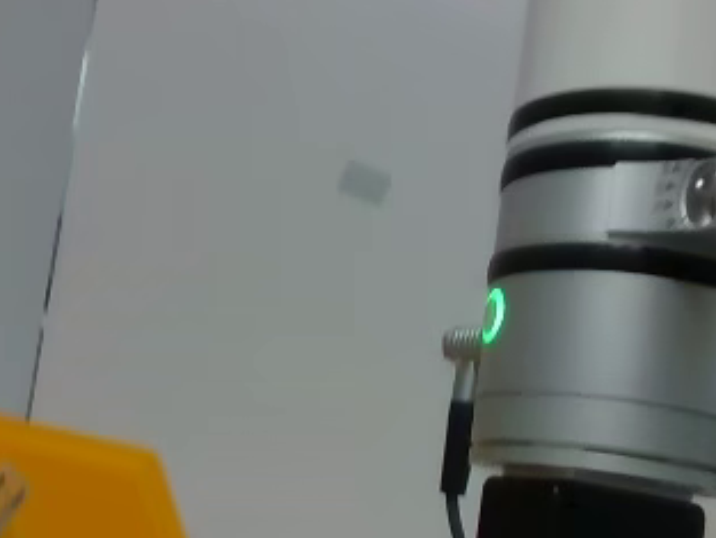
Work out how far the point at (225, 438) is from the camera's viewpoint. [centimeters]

88.0

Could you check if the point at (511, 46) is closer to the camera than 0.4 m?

No

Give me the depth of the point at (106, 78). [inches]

35.4

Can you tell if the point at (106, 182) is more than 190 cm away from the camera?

No

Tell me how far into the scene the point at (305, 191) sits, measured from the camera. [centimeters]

87.4

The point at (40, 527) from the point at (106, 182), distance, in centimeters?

36.4

